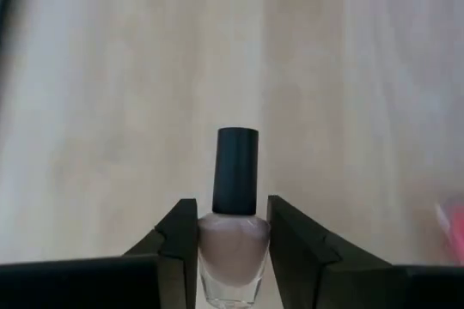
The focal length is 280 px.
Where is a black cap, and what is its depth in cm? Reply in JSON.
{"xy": [235, 178], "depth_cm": 9.4}
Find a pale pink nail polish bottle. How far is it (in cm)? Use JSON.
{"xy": [234, 232], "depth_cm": 9.0}
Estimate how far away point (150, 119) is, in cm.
20.3
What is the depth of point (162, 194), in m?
0.186
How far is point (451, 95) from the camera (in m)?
0.134
